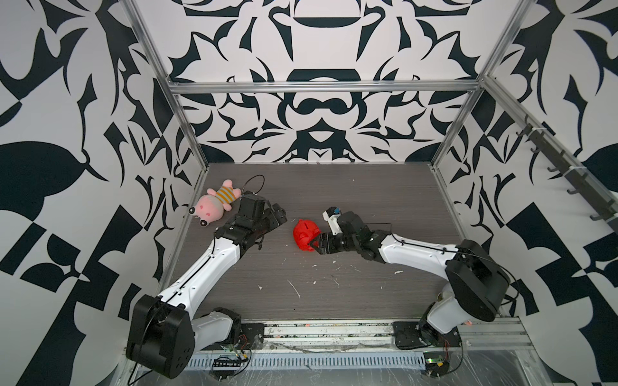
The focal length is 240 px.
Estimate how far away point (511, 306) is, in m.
0.81
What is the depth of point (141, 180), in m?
0.82
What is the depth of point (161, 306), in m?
0.43
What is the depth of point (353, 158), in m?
1.26
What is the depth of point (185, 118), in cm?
104.7
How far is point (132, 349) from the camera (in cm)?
41.3
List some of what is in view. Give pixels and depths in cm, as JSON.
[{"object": "pink plush pig toy", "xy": [209, 207], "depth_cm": 96.8}, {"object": "white vented cable duct", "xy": [258, 361], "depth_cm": 71.6}]
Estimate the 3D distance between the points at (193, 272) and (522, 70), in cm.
110.0
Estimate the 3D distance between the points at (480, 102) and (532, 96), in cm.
23.7
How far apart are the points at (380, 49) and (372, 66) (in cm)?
6.3
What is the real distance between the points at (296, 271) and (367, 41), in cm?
84.6
